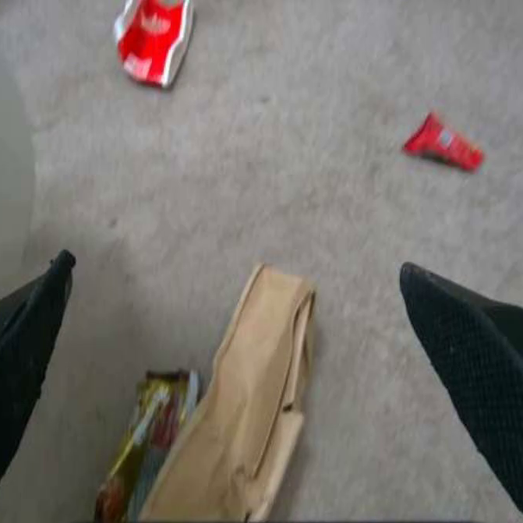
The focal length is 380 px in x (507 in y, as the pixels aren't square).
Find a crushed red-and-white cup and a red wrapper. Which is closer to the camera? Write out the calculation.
Crushed red-and-white cup: pixel (153, 38), depth ~ 48.5 cm
Red wrapper: pixel (443, 143), depth ~ 37.9 cm
Comparison: 37.9 < 48.5
Closer: red wrapper
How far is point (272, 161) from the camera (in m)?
0.404
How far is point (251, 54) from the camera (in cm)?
47.8
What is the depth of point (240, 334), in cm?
29.8
